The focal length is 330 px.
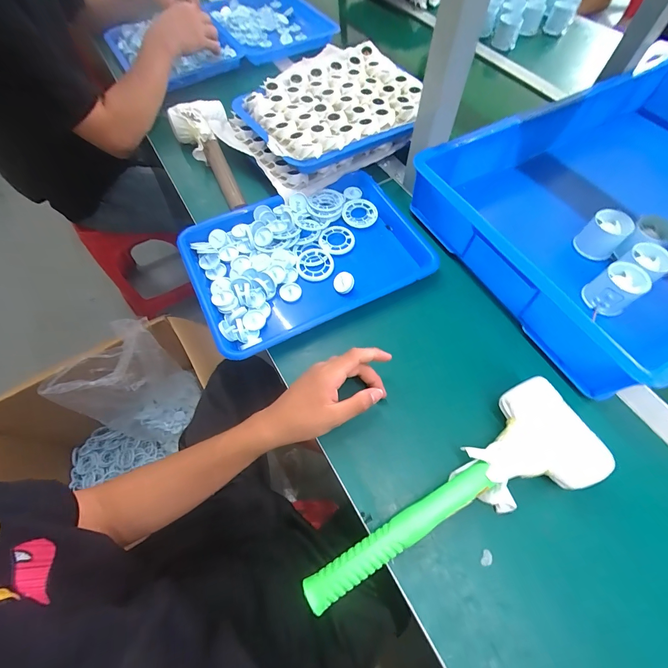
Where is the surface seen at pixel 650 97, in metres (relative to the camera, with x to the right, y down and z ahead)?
(0.632, -0.473, 0.663)

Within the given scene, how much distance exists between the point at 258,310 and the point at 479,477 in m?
0.336

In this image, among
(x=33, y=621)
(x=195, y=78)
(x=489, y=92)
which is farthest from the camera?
(x=489, y=92)

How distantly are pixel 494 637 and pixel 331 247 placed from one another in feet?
1.614

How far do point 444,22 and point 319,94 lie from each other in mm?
290

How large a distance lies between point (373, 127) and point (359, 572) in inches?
25.19

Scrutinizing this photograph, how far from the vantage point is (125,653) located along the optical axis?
22.4cm

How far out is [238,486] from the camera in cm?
53.0

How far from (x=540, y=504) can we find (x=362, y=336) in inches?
11.18

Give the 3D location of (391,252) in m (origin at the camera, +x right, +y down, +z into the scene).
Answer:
(0.088, -0.125, 0.508)

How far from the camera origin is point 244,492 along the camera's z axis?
524 millimetres

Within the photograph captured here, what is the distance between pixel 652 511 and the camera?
1.177 ft

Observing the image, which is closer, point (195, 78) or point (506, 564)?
point (506, 564)

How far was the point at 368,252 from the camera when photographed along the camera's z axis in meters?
0.500

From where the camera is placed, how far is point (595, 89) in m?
0.571

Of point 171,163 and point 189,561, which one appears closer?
point 189,561

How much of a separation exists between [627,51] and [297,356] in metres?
0.796

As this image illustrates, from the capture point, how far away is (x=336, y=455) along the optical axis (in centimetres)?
39.0

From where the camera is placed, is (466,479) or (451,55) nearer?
(466,479)

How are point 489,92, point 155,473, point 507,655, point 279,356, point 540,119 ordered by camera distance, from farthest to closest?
point 489,92 → point 540,119 → point 279,356 → point 155,473 → point 507,655

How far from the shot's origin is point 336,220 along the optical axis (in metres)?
0.540

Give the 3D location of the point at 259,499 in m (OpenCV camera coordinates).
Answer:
(-0.117, 0.260, 0.522)

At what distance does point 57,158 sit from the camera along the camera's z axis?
726 millimetres
